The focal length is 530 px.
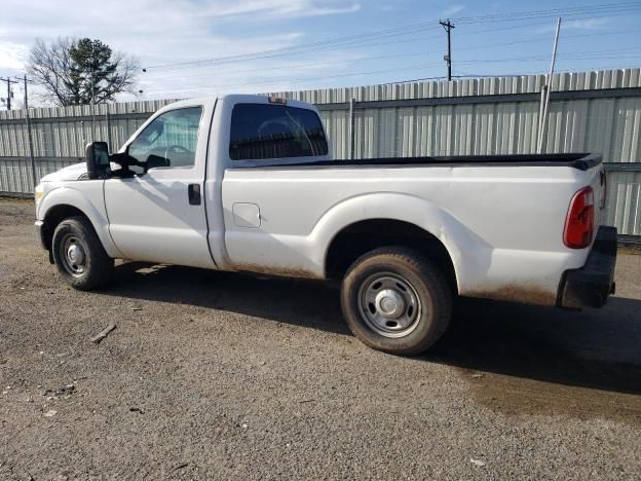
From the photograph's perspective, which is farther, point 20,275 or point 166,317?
point 20,275

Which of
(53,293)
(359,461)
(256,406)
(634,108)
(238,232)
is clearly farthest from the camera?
(634,108)

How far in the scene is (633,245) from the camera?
28.3 feet

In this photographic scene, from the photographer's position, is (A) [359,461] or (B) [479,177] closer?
(A) [359,461]

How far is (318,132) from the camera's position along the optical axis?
624 cm

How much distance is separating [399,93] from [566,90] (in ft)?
9.41

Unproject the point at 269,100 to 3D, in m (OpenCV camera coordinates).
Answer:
(-0.53, -1.46, 5.49)

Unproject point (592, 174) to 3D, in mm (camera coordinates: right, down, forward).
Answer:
(1892, -461, 3656)

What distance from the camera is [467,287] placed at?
148 inches

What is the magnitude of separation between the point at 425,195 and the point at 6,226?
401 inches

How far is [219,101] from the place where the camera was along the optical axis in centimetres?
496

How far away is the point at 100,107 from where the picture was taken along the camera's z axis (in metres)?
14.1

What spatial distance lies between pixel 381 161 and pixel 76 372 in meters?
3.48

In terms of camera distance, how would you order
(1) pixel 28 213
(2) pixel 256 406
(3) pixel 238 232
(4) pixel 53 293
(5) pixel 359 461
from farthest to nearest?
(1) pixel 28 213, (4) pixel 53 293, (3) pixel 238 232, (2) pixel 256 406, (5) pixel 359 461

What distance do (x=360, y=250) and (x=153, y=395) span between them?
205 centimetres

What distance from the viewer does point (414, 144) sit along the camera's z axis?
9903mm

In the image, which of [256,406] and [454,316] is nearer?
[256,406]

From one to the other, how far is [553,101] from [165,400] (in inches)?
313

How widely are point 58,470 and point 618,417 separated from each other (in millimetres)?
3244

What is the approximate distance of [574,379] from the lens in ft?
12.5

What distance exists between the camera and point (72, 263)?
597cm

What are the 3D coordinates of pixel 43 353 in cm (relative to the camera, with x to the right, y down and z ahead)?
(-224, 91, 425)

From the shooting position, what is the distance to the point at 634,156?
8.41m
